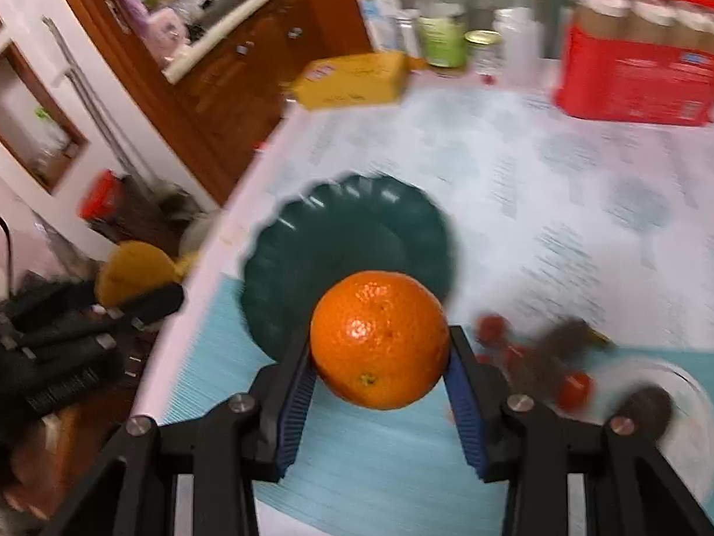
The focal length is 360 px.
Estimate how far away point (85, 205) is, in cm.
94.7
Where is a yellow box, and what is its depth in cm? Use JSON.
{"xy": [363, 78], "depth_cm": 52.3}
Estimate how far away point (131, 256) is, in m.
0.156
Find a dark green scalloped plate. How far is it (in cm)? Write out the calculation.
Position in the image: (356, 223)
Edges: (241, 291), (445, 222)
Size in the image = sqrt((445 - 241)^2 + (291 - 222)^2) = 215 px
Actual size: about 23.5 cm
Depth = focal length * actual size / size in the image = 360 * 23.5 / 215 = 39.3 cm
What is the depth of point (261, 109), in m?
1.505
